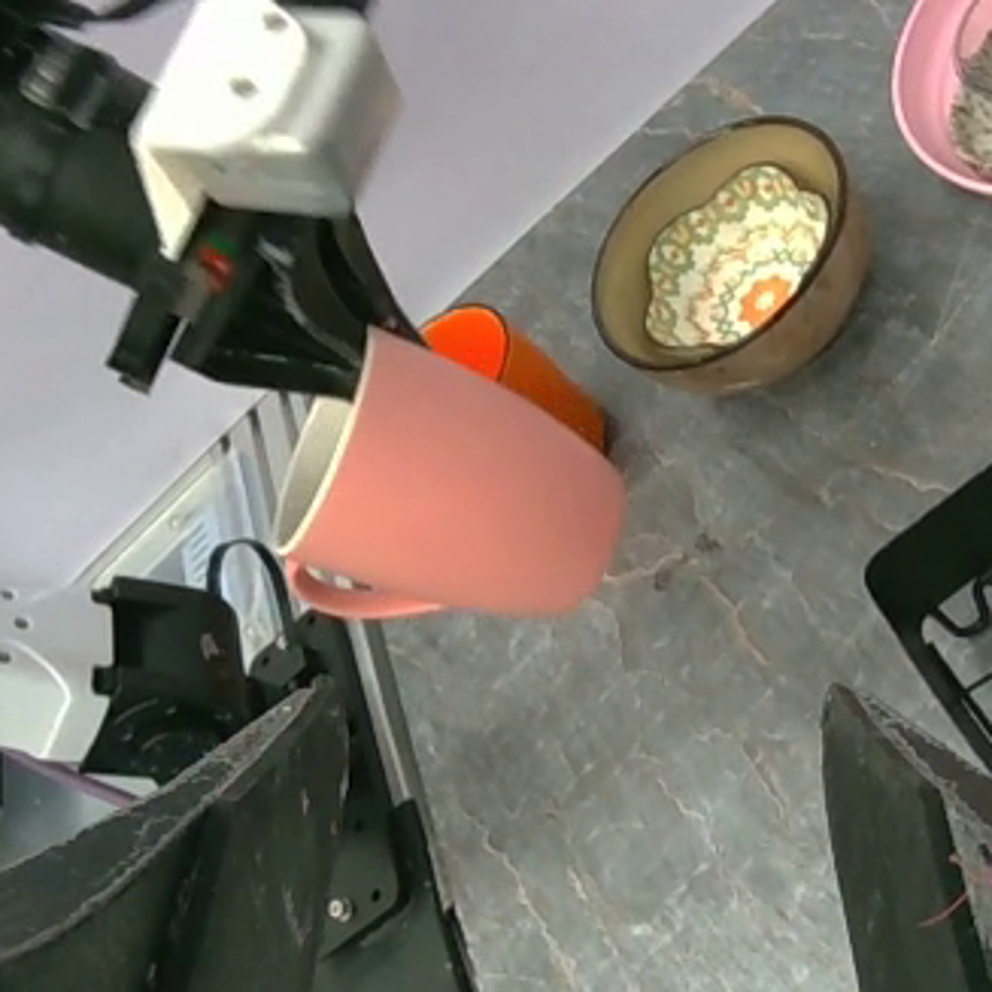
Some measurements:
[request] How far ahead of your fingertips is the pink mug, counting only the way the gripper faces?
[reply] 181mm.
[request] Report fingertip-to-brown bowl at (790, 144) range.
[reply] 439mm.
[request] Which direction, left or right, aligns the end effector with the pink mug?
[reply] Left.
